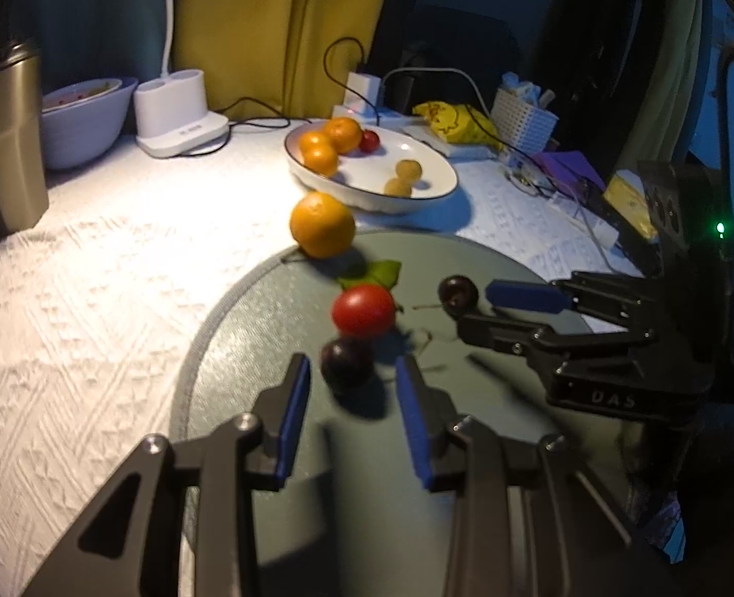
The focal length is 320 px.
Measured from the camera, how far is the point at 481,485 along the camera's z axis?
2.25 inches

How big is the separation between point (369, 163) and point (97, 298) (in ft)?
0.955

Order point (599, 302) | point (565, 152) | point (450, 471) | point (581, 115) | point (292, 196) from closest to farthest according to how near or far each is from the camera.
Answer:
1. point (450, 471)
2. point (599, 302)
3. point (292, 196)
4. point (565, 152)
5. point (581, 115)

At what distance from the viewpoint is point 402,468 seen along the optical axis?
0.131 m

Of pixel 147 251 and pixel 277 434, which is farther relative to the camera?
pixel 147 251

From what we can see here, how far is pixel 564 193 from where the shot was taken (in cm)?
39.5

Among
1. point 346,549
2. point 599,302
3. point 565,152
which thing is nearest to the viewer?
point 346,549

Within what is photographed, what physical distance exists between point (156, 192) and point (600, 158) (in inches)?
45.88

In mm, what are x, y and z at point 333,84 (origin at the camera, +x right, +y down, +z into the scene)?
(-45, -308, 375)

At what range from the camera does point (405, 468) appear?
0.132m

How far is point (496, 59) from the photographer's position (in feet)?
1.760

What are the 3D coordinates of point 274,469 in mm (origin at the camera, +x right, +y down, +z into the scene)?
(-22, 43, 67)

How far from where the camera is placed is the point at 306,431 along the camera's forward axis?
0.133 meters

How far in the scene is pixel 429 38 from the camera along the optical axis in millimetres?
429

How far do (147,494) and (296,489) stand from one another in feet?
0.258

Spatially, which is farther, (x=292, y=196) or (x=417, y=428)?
(x=292, y=196)

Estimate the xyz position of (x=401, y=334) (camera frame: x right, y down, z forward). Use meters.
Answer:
(0.020, 0.021, 0.183)

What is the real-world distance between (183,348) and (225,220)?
0.370 feet

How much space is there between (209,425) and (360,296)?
0.098 metres

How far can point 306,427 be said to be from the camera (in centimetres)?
13.4

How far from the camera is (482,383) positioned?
0.567 ft

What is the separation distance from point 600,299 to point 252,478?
204 millimetres

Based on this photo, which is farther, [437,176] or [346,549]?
[437,176]
